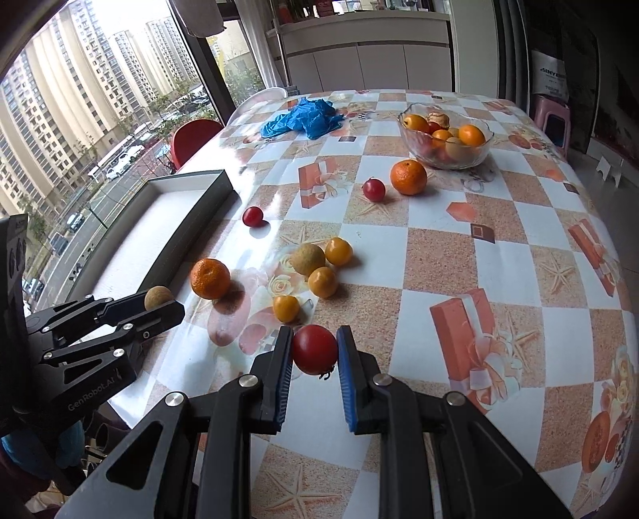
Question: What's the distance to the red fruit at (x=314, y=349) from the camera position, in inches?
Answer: The depth is 3.9 in.

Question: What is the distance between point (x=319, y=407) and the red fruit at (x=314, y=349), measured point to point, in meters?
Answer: My estimate is 0.070 m.

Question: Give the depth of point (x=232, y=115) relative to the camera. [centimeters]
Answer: The depth is 113.0 cm.

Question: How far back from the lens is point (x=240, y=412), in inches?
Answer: Estimated at 2.4 in.

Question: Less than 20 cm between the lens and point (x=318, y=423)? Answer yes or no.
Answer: Yes

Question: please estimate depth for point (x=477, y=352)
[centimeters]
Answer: Its depth is about 13.5 cm.

